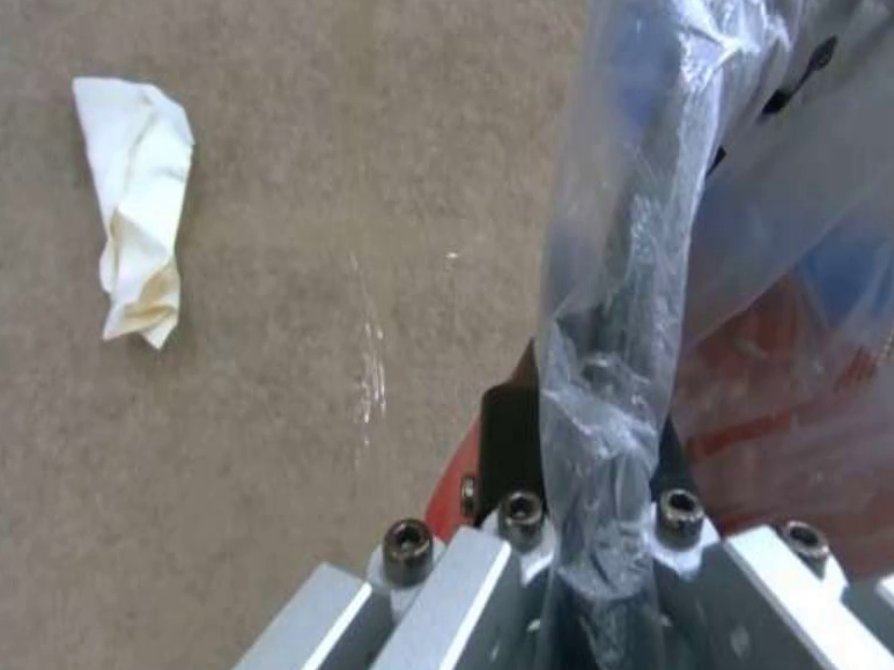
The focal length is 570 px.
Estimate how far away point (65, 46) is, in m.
0.542
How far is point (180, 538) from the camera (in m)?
0.400
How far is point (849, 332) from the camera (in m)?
0.184
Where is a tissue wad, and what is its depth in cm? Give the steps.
Position in the image: (138, 207)
Opposite edges: (129, 82), (161, 347)
Size in the image = √((161 − 129)² + (347 − 82)²) = 267 px
True size ≈ 21.1 cm
Depth = focal length × true size / size in the image = 570 × 21.1 / 267 = 45.0 cm
